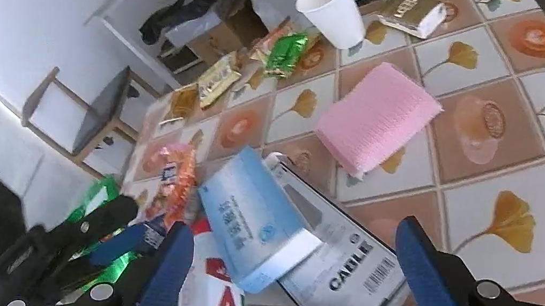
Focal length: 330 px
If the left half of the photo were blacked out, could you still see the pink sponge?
yes
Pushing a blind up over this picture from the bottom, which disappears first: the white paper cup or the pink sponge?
the pink sponge
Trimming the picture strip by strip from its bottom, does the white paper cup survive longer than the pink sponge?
yes
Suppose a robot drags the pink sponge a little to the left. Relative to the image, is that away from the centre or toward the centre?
toward the centre
